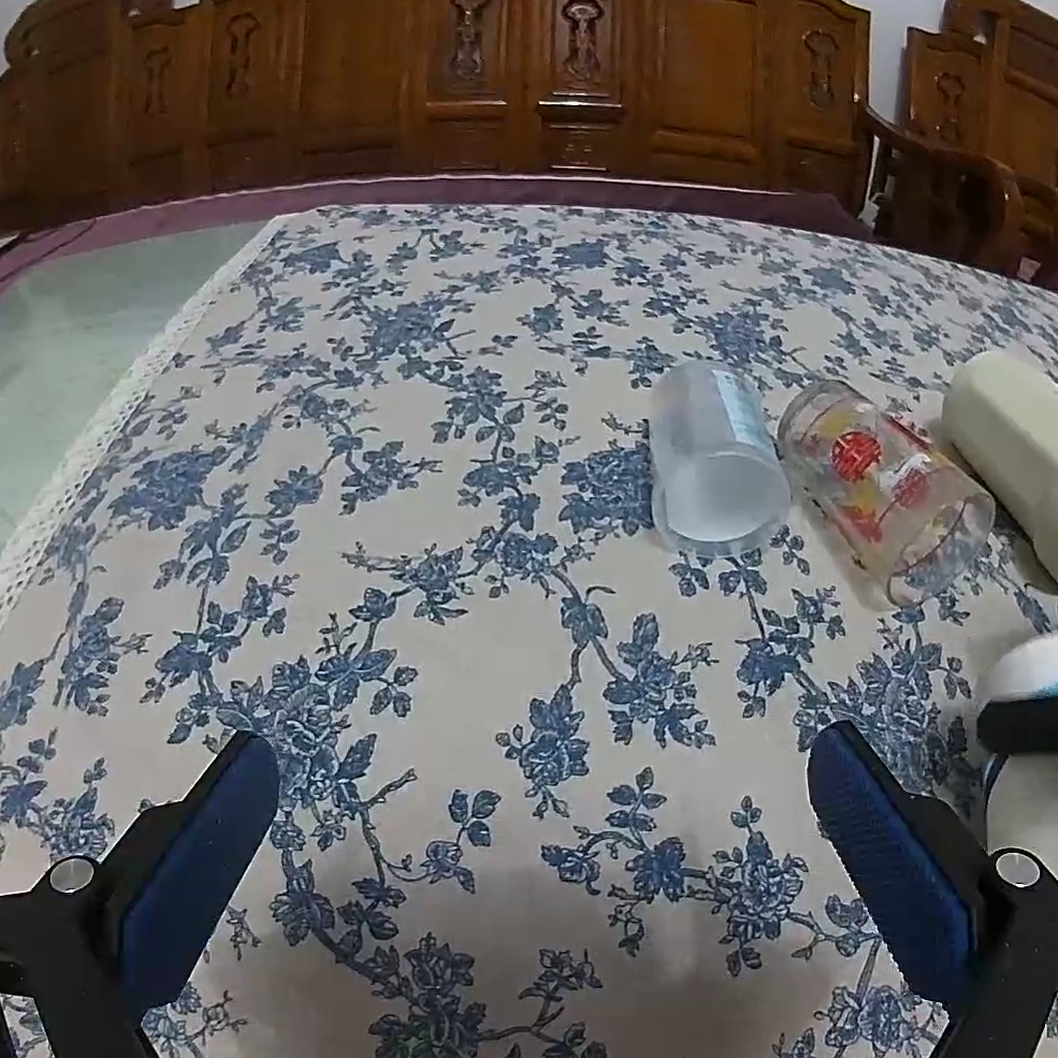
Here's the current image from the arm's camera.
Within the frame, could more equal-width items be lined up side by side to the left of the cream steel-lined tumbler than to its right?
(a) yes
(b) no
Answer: a
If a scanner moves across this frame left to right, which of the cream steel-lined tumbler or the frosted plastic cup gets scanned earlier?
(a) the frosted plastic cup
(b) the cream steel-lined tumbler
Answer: a
